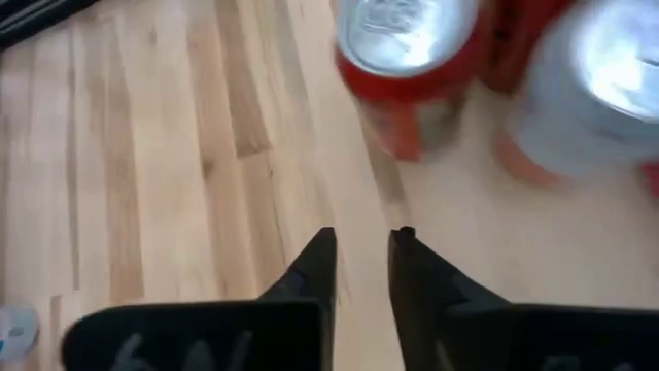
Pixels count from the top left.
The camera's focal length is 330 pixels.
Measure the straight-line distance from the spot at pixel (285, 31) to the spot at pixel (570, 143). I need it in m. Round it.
About 0.31 meters.
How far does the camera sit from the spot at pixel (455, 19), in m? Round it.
About 0.13 meters.
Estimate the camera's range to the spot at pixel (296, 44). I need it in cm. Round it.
About 35 centimeters.
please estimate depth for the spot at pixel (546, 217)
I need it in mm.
About 213 millimeters.
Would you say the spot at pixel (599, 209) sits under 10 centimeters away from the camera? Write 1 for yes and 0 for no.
0
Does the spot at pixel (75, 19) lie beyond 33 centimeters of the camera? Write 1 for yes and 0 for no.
1
